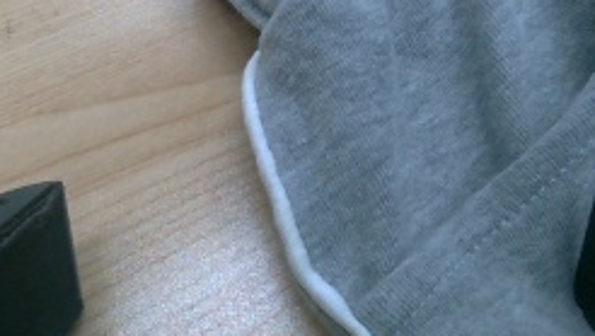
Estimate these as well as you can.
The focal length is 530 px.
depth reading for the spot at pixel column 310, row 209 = 9.3 cm
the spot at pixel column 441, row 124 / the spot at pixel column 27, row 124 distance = 8.6 cm
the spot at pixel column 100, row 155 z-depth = 11.0 cm
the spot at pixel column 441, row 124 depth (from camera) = 10.3 cm
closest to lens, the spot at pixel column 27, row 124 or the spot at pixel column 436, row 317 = the spot at pixel column 436, row 317
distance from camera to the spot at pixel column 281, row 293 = 9.8 cm
